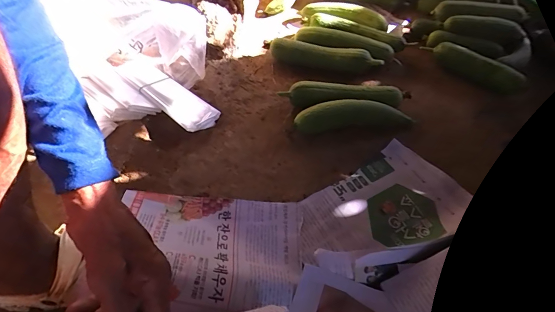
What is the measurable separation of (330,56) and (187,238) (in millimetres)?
471

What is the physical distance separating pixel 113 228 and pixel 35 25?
184 millimetres

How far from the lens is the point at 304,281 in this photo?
44.8 cm

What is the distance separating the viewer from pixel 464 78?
708 mm

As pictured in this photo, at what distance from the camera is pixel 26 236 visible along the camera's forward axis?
337 mm

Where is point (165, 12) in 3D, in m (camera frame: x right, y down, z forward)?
(-0.220, -0.281, 0.642)

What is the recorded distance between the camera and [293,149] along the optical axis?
58.4 centimetres

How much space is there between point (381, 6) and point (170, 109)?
649mm

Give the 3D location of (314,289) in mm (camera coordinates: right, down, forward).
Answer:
(49, 179, 441)

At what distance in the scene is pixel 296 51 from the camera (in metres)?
0.701

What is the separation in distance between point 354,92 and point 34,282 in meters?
0.547

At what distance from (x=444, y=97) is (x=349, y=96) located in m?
0.238

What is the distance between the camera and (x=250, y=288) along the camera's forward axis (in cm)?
42.6

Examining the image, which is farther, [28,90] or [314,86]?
[314,86]

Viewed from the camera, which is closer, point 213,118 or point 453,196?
point 453,196

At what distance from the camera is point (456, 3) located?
2.499 ft

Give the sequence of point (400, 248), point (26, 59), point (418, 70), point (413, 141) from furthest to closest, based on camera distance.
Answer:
point (418, 70), point (413, 141), point (400, 248), point (26, 59)

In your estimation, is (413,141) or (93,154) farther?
(413,141)

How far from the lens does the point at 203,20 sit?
660 millimetres

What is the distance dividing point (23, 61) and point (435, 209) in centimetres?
55.6

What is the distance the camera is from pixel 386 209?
52.0 cm

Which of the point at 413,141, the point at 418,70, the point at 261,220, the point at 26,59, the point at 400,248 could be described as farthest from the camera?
the point at 418,70

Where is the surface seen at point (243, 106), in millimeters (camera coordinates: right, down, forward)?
(-68, -99, 651)
